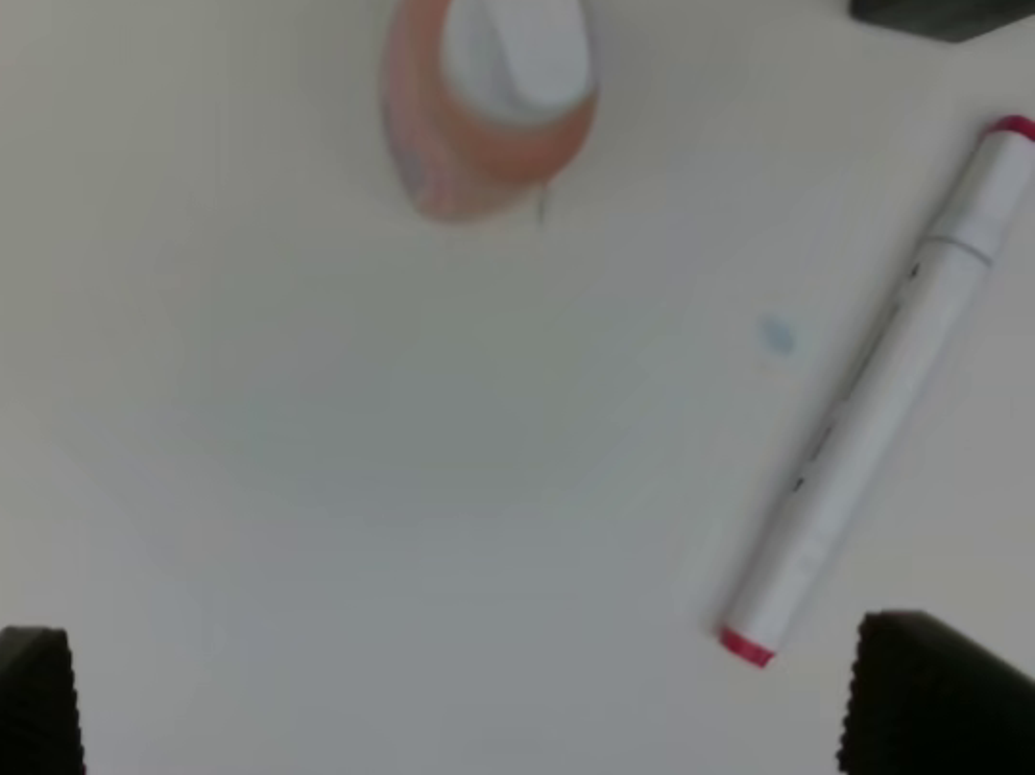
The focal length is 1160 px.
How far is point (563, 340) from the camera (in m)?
0.29
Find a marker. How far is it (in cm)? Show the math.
Pixel: (955, 256)
Edge pixels: (853, 370), (915, 404)
Size in the image = sqrt((915 - 853)**2 + (404 - 370)**2) = 71 px
Actual size ~ 1.7 cm
Depth = focal length * actual size / size in the image = 1160 * 1.7 / 71 = 27.8 cm
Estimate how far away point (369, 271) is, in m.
0.28
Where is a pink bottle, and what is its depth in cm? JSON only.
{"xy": [490, 68], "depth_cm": 20.6}
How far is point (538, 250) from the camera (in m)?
0.29
